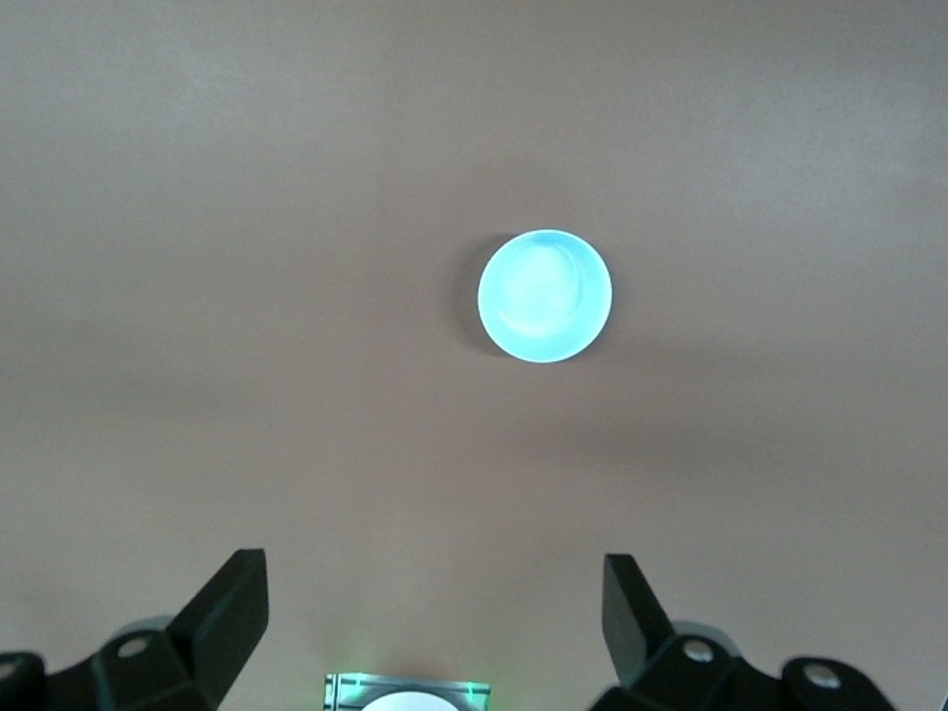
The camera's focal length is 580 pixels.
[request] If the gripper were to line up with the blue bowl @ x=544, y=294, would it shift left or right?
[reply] Right.
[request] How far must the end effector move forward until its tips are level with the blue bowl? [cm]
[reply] About 39.9 centimetres.
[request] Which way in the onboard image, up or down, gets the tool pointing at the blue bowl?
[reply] Up.
